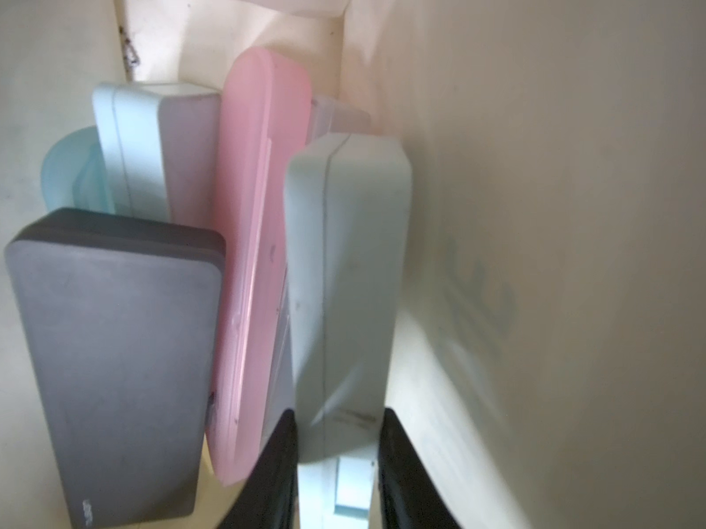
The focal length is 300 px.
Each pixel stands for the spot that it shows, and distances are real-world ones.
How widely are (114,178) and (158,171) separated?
0.016 meters

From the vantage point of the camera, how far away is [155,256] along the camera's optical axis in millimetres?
101

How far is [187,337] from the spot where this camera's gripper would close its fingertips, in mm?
67

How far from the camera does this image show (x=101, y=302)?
101mm

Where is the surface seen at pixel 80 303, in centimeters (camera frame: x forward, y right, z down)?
(9.9, -9.4, 1.3)

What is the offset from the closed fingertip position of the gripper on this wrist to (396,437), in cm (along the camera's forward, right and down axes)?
(-1.5, 1.5, -0.6)

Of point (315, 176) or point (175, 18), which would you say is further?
point (175, 18)

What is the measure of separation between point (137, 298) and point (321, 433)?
0.258 feet

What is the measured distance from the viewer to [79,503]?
13.9 centimetres

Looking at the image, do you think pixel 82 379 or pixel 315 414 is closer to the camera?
pixel 315 414

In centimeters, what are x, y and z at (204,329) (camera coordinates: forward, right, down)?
(11.4, -5.8, 2.4)

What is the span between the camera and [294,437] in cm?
8.4

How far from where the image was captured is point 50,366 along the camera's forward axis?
4.03 inches

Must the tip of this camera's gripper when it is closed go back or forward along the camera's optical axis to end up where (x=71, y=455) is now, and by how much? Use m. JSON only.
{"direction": "forward", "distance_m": 0.028}

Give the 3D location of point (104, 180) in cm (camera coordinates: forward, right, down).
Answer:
(10.8, -9.4, -3.0)

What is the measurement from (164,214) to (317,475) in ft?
0.344

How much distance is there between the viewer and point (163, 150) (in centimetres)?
10.5

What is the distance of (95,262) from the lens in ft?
0.315

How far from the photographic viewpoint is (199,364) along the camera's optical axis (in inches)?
4.64

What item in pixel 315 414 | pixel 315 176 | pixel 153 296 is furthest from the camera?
pixel 153 296

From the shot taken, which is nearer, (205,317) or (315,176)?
(315,176)

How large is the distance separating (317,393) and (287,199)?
4.9cm

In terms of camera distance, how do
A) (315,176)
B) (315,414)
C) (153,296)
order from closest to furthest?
(315,176)
(315,414)
(153,296)

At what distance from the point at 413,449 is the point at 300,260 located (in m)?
0.053

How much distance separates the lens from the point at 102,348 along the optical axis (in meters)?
0.106

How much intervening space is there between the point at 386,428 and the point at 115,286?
100mm

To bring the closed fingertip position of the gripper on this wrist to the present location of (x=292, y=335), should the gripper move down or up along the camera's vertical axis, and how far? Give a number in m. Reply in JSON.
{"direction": "up", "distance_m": 0.033}
